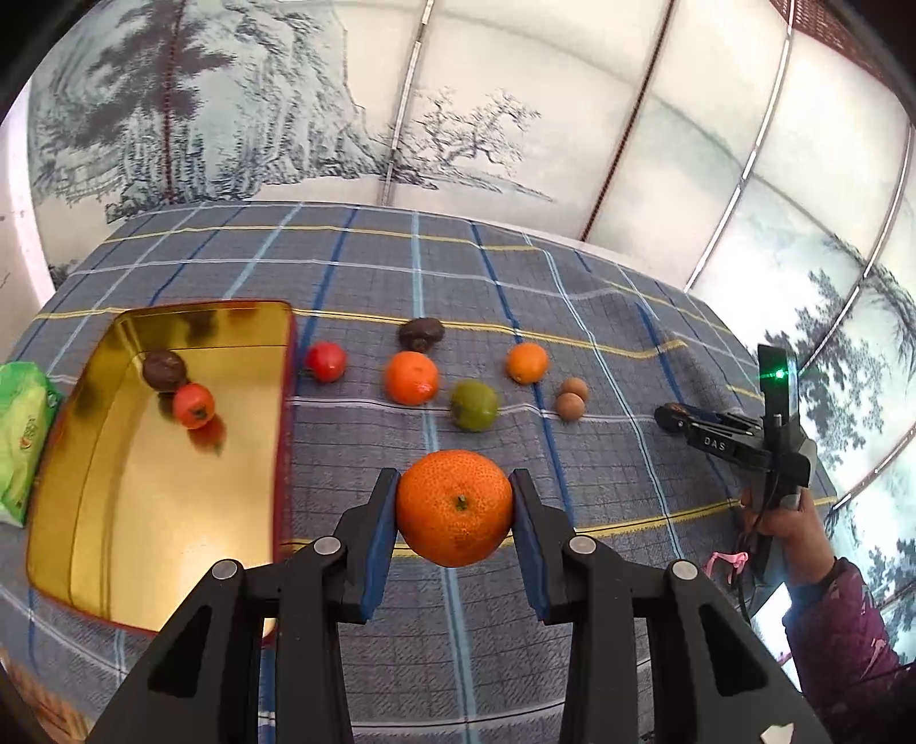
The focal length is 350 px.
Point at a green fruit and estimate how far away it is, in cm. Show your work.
Pixel: (475, 401)
Edges: (474, 380), (474, 431)
Size in pixels = 431 - 380 = 51 px
True size ≈ 3.7 cm
Depth = focal length * true size / size in pixels = 350 * 3.7 / 51 = 25.4 cm
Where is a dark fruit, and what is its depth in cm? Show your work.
Pixel: (418, 334)
Edges: (398, 335), (443, 335)
Size in pixels = 443 - 398 = 45 px
True size ≈ 3.8 cm
Depth = focal length * true size / size in pixels = 350 * 3.8 / 45 = 29.6 cm
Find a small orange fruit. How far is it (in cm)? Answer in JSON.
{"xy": [453, 505], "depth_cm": 9.8}
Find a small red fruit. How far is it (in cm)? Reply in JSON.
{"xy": [192, 404], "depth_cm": 18.6}
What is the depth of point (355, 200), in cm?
65.2
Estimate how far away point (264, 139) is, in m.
0.48
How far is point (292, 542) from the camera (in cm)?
17.4
